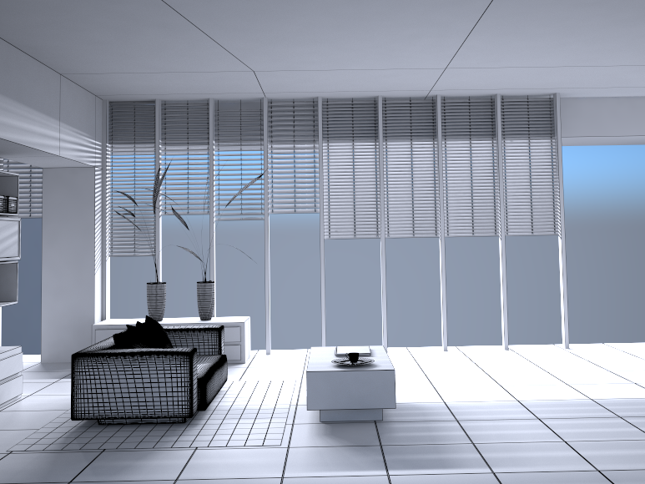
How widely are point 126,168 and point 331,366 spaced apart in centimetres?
446

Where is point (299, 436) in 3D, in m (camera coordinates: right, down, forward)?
(-0.15, 1.33, 5.18)

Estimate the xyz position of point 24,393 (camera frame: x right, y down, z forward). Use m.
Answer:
(-2.70, 1.36, 6.84)

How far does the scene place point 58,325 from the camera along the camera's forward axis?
8.53 meters

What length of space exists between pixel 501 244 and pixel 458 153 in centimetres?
119

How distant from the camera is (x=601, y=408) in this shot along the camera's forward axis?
5.77 metres

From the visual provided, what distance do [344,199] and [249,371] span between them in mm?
2409

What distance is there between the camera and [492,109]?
29.0ft

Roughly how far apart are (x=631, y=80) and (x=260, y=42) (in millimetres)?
4366

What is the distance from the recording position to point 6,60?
6.15m

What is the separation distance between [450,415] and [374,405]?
2.08ft

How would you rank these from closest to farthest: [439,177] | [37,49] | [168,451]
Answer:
[168,451]
[37,49]
[439,177]

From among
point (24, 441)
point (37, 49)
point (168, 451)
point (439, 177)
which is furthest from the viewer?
point (439, 177)

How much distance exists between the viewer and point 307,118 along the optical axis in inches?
349

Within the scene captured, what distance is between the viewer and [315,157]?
8870 mm

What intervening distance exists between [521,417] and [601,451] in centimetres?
93

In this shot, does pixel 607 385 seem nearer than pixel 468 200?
Yes

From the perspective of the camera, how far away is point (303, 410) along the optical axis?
19.5ft

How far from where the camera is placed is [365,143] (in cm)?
887

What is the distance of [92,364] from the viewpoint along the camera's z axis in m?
5.47

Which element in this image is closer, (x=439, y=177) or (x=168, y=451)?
(x=168, y=451)

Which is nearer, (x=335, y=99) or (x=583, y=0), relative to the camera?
(x=583, y=0)

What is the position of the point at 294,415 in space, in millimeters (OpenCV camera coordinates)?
(-210, 1331, 5798)
